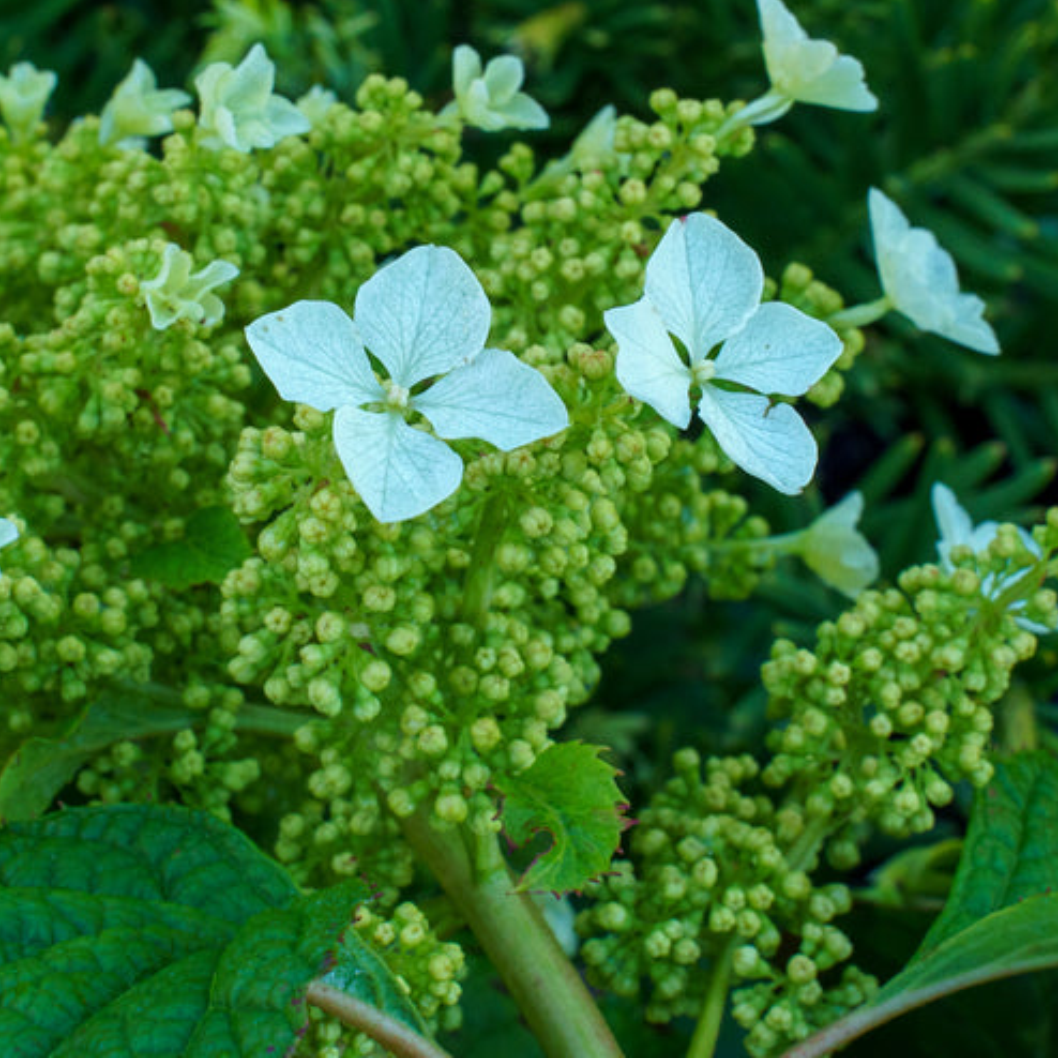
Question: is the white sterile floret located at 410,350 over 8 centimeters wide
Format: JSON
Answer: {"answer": false}

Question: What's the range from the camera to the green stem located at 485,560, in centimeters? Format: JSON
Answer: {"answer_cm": 24.6}

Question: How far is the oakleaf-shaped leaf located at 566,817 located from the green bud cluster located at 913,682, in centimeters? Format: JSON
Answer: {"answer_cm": 4.5}

